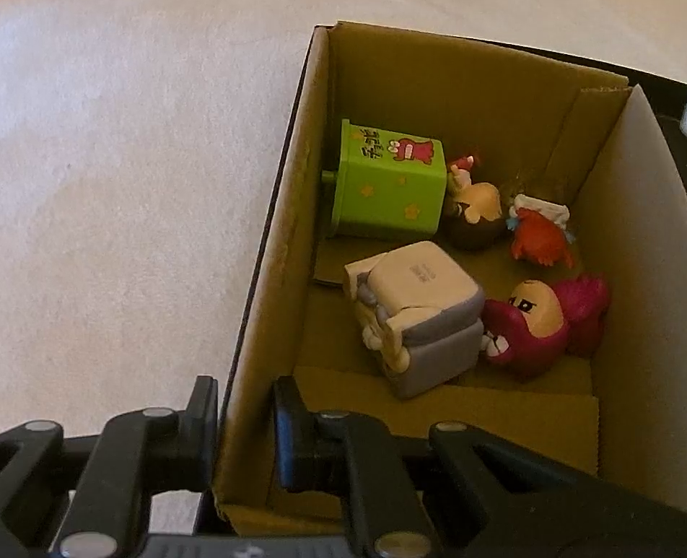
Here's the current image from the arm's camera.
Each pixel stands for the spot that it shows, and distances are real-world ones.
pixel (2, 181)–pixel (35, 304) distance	10.5 centimetres
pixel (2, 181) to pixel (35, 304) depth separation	4.4 centimetres
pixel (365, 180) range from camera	22.2 centimetres
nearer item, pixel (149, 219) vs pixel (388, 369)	Pixel (388, 369)
